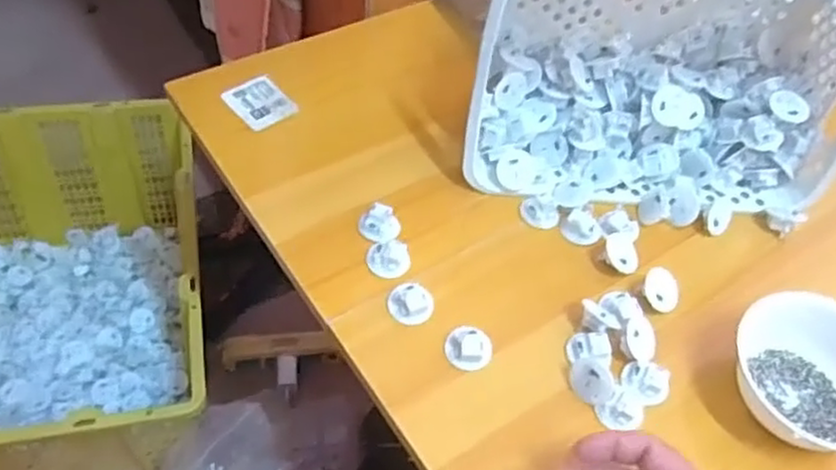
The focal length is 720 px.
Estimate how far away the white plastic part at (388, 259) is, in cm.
55.0
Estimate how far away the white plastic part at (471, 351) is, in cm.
51.0
